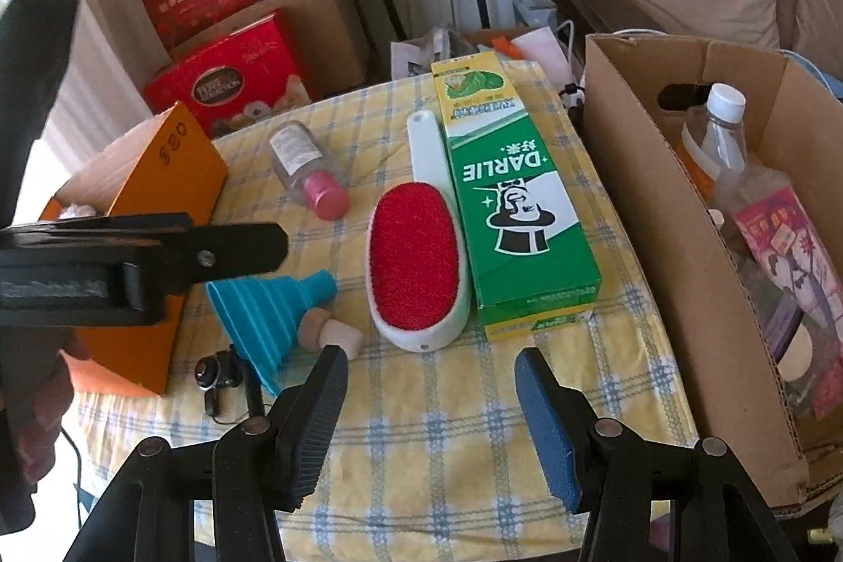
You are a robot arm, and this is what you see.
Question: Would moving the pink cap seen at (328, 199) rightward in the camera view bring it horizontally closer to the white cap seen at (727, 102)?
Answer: yes

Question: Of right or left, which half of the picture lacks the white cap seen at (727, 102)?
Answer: left

